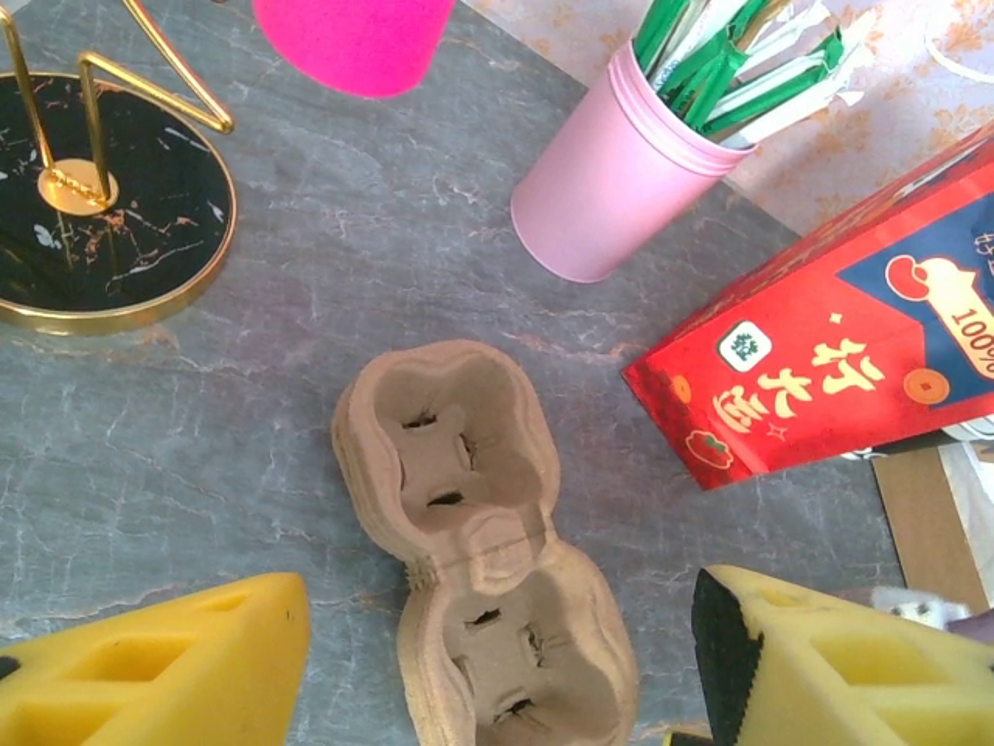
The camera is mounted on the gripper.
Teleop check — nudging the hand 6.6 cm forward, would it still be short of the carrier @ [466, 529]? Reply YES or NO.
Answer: YES
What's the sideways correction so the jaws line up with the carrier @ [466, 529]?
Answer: Estimate: 1.4 cm to the left.
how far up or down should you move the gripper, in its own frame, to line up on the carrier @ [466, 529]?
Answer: Shift 11.6 cm down.
